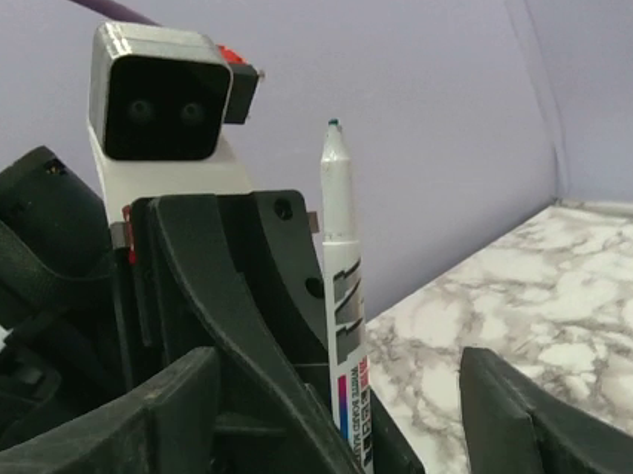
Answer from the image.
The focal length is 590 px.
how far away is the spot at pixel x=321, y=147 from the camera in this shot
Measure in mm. 721
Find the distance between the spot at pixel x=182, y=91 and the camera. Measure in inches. 8.3
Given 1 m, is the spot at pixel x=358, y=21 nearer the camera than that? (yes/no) yes
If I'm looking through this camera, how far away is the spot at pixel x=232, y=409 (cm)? 17.5
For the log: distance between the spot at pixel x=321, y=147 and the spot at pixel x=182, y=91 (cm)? 51.6
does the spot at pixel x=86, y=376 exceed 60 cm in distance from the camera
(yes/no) no
